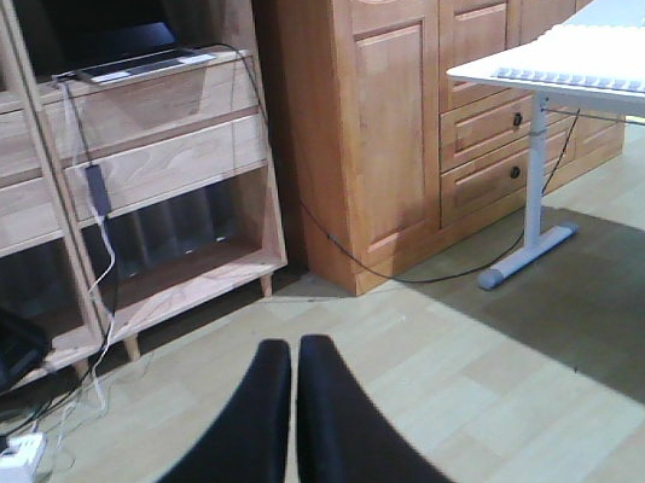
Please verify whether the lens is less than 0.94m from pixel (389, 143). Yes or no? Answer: No
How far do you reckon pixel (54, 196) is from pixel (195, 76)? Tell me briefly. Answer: The straight-line distance between pixel (54, 196) and pixel (195, 76) is 0.45m.
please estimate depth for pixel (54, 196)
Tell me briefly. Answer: Pixel (54, 196) appears at a camera distance of 1.37m.
